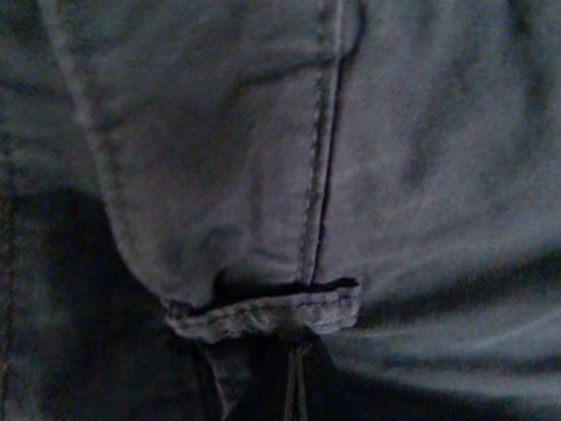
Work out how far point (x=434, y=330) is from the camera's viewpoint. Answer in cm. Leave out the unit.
11.1

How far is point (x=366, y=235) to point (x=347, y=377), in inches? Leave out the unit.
1.9

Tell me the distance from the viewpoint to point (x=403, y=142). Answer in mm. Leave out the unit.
97

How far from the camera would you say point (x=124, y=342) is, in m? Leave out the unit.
0.108

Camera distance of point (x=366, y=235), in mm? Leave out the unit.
102

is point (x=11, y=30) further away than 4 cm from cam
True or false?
true

